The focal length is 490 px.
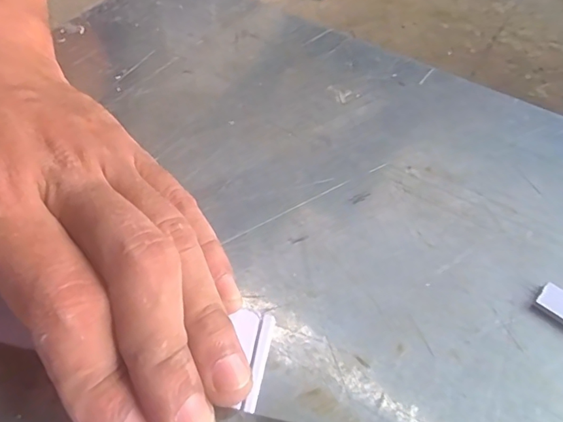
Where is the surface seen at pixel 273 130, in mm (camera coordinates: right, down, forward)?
(-4, -36, 223)

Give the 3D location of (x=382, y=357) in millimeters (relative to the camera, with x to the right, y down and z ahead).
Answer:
(32, 47, 158)

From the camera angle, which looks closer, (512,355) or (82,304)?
(82,304)

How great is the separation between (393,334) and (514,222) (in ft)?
0.267

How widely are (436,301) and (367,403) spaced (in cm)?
4.7

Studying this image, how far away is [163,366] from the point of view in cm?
12.3

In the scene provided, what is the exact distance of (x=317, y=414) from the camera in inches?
5.66

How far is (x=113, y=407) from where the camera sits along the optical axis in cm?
12.0

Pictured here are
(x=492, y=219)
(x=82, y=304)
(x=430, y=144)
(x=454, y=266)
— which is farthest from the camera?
(x=430, y=144)

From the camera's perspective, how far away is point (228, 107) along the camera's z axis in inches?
9.11

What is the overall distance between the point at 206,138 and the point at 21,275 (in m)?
0.115

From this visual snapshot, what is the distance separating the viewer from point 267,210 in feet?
0.629

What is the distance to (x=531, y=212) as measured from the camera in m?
0.214

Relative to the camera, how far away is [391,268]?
7.20 inches

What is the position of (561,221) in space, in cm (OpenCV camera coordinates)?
(11.4, 0.5, 21.2)

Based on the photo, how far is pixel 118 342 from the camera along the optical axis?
4.80 inches

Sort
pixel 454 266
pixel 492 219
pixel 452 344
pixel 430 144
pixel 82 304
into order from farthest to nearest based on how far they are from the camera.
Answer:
pixel 430 144, pixel 492 219, pixel 454 266, pixel 452 344, pixel 82 304

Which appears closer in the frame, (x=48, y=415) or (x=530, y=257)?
(x=48, y=415)

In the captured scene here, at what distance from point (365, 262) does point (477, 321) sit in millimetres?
41

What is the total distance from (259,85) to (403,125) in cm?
7.2

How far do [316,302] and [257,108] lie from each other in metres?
0.104

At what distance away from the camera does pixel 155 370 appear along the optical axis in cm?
12.2
